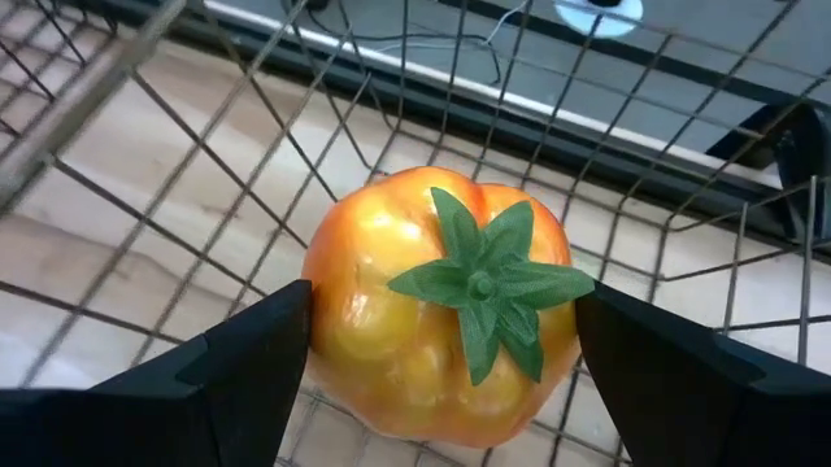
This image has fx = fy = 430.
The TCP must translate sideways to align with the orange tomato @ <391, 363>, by 1.6 cm left.
